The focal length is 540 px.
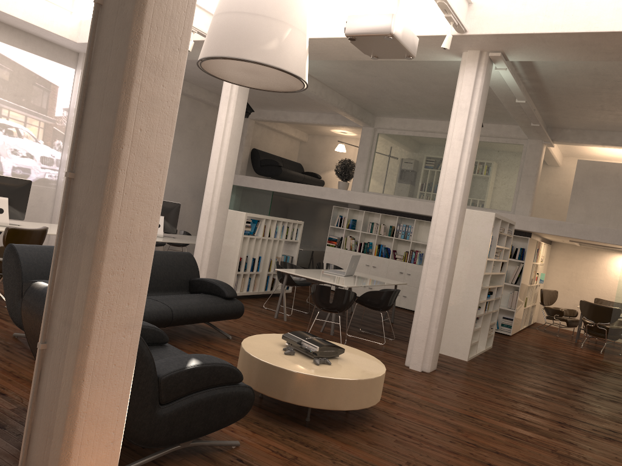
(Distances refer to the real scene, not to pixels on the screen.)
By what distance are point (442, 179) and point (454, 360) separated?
3319mm

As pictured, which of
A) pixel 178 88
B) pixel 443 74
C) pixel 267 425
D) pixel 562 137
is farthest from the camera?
pixel 562 137

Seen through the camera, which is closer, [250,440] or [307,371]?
[250,440]

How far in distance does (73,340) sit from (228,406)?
183 cm

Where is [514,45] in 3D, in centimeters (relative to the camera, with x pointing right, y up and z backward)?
(291, 269, -772)

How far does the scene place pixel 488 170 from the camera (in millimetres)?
14453

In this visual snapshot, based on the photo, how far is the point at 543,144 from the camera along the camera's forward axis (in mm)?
13664

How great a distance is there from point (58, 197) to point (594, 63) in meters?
11.8

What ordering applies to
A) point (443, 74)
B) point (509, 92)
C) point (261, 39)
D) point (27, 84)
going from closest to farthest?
point (261, 39), point (509, 92), point (443, 74), point (27, 84)

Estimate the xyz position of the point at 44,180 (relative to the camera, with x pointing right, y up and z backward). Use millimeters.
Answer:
(-6406, 1264, -12956)

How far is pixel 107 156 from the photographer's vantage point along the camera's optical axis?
280 centimetres

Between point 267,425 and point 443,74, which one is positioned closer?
point 267,425

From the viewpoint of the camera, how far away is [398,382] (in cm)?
751

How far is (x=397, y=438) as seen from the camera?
5.47 meters

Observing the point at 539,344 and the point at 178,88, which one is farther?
the point at 539,344

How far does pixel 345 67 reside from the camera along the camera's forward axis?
11.5 meters

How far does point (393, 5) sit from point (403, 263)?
8.00m

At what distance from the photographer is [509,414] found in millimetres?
6948

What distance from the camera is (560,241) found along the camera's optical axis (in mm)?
15603

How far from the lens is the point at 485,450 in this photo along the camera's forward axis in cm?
558

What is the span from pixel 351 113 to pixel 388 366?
8.36 m

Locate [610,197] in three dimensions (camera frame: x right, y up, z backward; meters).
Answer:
(7.40, 0.88, -13.30)

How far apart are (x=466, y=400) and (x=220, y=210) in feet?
19.5
